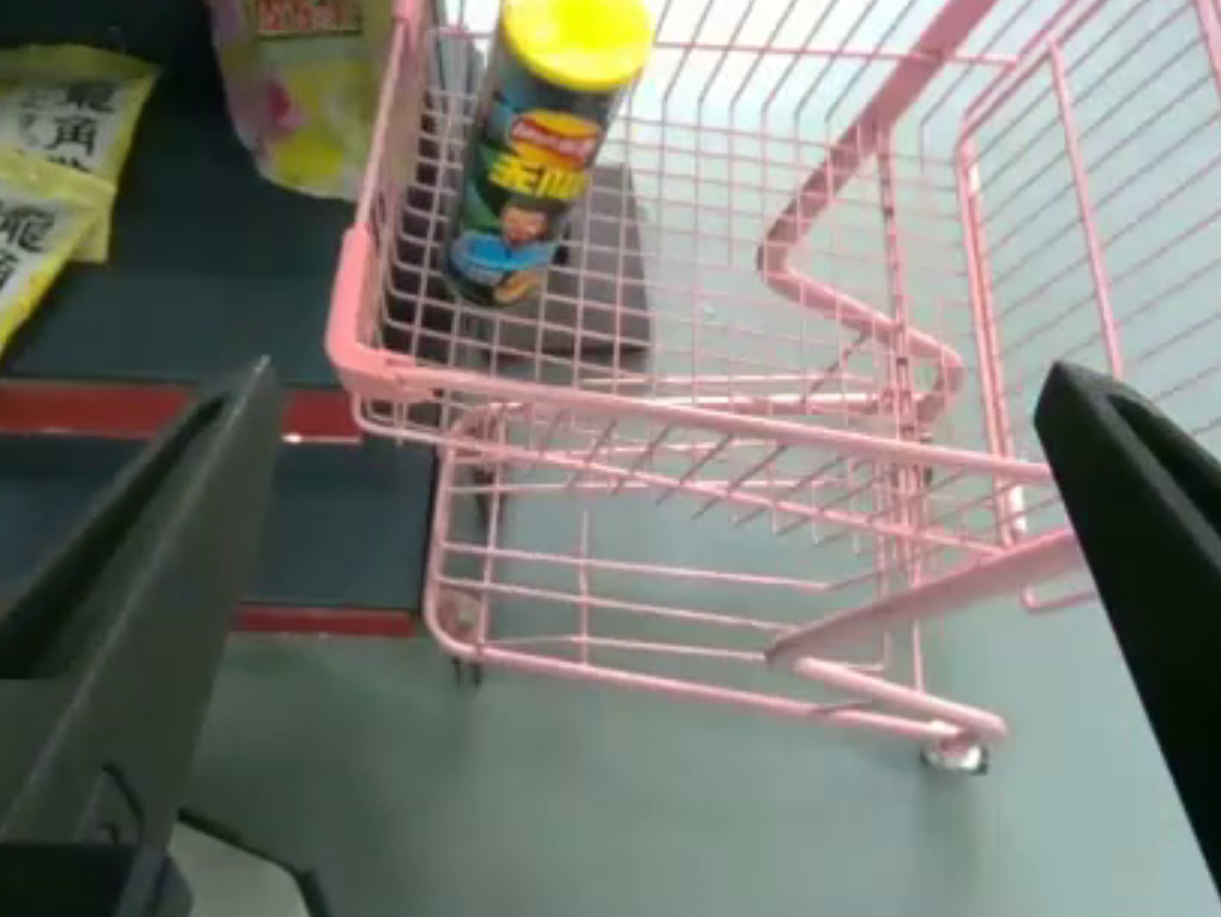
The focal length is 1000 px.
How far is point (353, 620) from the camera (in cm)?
104.4
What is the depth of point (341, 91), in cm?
68.5
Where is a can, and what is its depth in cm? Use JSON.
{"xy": [572, 25], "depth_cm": 43.5}
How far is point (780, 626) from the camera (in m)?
1.121
